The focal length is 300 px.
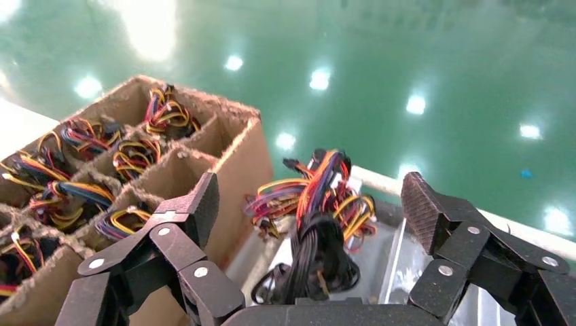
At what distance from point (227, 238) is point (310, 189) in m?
0.22

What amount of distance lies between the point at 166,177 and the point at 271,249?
0.20 meters

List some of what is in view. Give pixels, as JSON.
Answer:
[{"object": "black cables", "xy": [316, 261]}]

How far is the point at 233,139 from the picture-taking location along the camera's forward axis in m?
0.52

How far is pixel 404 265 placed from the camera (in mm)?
503

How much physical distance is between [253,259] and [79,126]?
0.34 meters

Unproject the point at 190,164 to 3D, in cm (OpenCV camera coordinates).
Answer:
(-15.3, -0.4, 45.6)

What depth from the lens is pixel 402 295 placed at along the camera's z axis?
472mm

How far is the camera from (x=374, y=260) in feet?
1.69

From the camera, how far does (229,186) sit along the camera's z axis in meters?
0.43

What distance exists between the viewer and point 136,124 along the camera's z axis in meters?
0.55

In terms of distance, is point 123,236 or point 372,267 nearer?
point 123,236

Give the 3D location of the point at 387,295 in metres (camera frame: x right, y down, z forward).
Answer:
(0.155, 0.205, 0.470)

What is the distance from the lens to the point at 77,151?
426 millimetres

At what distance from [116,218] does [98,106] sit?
22.7cm

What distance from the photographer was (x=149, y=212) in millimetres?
391

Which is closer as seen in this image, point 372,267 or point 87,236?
point 87,236

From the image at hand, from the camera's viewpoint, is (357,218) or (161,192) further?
(161,192)
